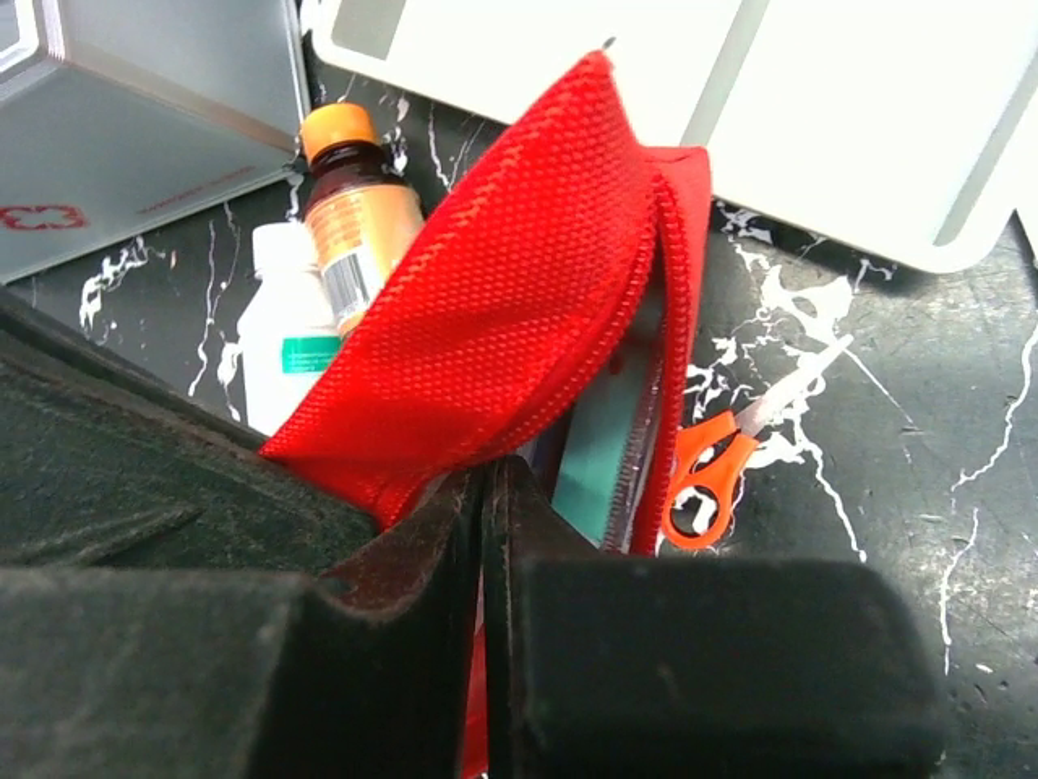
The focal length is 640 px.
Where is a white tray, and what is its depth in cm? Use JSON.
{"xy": [866, 122], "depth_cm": 19.9}
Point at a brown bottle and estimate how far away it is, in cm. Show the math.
Location: (362, 218)
Edges: (309, 228), (416, 196)
Span in pixels = √((416 − 309)² + (228 − 196)²) = 112 px
Actual span ≈ 4.1 cm
Distance = focal length × actual span / span in pixels = 640 × 4.1 / 112 = 23.4 cm
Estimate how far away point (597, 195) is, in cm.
8.2
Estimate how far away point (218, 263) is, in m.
0.308
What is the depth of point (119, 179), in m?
0.259
